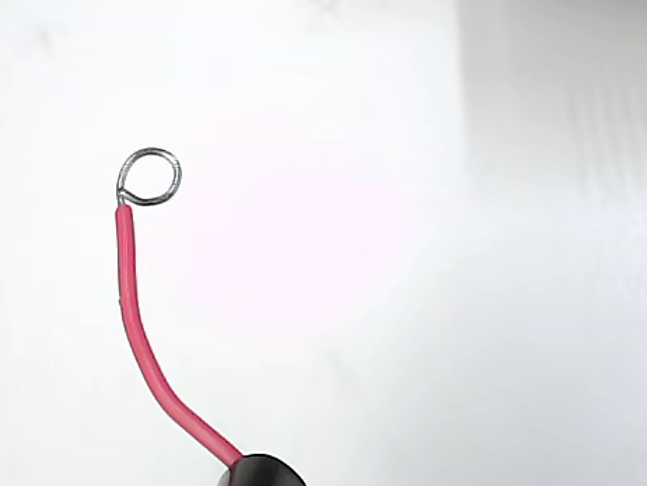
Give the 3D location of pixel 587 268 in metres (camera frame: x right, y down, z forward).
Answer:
(0.068, 0.006, 0.243)

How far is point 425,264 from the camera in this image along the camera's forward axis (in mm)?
251

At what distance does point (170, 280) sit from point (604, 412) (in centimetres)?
12.1

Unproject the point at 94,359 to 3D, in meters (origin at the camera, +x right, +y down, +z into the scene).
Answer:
(-0.064, 0.032, 0.259)

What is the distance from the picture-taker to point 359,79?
0.274 meters

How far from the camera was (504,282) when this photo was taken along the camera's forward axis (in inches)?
9.67

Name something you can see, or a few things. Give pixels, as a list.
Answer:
- ring terminal (150, 175)
- red wire (147, 349)

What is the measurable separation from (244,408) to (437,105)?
0.099 metres

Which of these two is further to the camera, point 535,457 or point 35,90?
point 35,90

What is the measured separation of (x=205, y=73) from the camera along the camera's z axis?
0.284 metres

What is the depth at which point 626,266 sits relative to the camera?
241 millimetres

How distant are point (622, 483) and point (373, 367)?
0.230 ft

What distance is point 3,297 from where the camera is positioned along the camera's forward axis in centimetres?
27.2

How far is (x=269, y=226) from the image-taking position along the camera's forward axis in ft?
0.863

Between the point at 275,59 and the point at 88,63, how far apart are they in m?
0.062

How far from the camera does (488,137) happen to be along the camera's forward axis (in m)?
0.261
